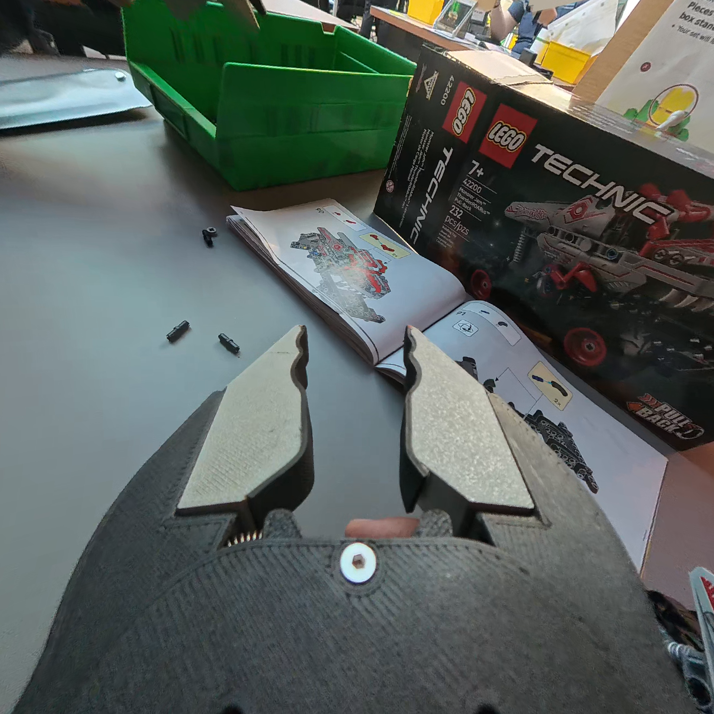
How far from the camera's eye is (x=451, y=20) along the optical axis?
156.8 centimetres

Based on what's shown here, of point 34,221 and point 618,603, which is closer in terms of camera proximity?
point 618,603

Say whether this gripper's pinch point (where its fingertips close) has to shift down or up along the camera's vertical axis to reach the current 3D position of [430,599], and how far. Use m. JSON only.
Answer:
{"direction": "down", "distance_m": 0.051}

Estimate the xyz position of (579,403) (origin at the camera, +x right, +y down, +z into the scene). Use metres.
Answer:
(0.176, 0.036, 0.236)

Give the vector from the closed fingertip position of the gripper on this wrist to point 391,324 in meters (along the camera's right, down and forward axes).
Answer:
(0.026, -0.010, 0.070)

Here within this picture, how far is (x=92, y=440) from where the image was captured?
0.498 feet

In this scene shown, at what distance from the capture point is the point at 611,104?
26.9 centimetres

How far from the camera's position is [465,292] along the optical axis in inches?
11.53

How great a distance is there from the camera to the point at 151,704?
3.7cm

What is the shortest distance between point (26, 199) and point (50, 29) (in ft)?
1.278

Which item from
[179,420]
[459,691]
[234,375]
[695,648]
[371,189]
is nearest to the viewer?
[459,691]

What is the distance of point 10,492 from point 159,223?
216 millimetres

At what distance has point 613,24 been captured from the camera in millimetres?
1253

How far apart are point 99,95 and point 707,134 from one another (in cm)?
60.4

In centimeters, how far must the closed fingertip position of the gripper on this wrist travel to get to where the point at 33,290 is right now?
21.7

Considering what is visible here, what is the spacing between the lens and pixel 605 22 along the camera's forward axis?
49.52 inches

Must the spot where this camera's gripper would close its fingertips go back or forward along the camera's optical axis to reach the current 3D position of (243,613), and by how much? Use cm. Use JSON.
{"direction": "back", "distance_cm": 10.9}

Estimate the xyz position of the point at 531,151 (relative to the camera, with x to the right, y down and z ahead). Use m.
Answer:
(0.120, -0.141, 0.206)

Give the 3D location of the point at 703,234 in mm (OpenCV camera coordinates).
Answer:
(194, -69, 168)

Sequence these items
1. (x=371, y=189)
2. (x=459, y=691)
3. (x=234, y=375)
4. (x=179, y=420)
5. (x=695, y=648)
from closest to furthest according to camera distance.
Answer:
(x=459, y=691), (x=695, y=648), (x=179, y=420), (x=234, y=375), (x=371, y=189)

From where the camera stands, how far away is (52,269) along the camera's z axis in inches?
8.18

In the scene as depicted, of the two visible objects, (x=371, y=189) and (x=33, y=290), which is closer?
(x=33, y=290)

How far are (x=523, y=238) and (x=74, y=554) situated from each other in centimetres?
32.3

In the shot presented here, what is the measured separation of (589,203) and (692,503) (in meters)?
0.214

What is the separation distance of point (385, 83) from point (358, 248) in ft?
0.646

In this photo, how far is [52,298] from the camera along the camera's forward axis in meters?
0.194

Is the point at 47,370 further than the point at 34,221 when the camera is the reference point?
No
